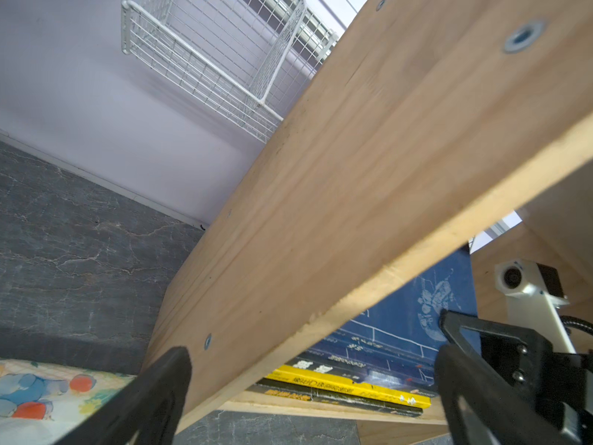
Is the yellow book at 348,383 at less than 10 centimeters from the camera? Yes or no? no
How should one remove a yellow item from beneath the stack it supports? Lift off the books above it first.
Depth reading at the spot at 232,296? 17.6 centimeters
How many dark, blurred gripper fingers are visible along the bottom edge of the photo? Two
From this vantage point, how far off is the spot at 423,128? 9.2 centimeters
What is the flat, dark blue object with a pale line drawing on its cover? A book
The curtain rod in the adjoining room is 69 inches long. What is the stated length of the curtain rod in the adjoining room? 69 inches
